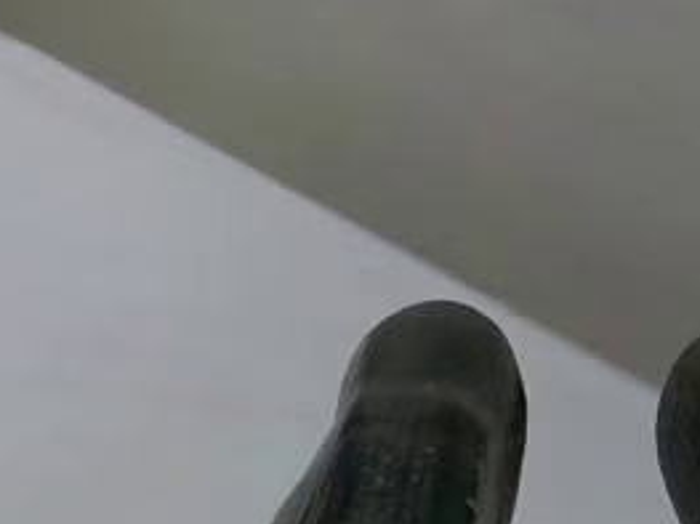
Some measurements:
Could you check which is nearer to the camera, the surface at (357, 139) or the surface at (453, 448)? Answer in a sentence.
Depth-wise, of the surface at (357, 139) and the surface at (453, 448), the nearer is the surface at (453, 448).
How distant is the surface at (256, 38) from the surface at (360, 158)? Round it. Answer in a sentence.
The estimated distance from the surface at (256, 38) to the surface at (360, 158) is 5 in.
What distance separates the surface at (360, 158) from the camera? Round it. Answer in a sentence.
The camera is separated from the surface at (360, 158) by 32 in.
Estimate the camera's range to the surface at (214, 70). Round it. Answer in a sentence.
From the look of it, the surface at (214, 70) is 34 in from the camera.
